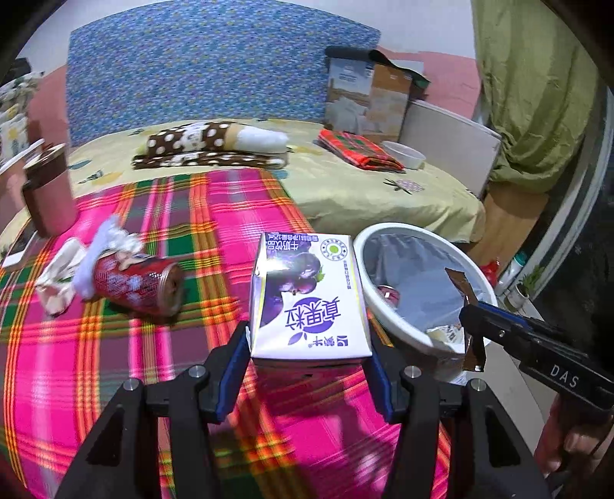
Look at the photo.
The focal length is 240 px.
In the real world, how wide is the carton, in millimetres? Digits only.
51
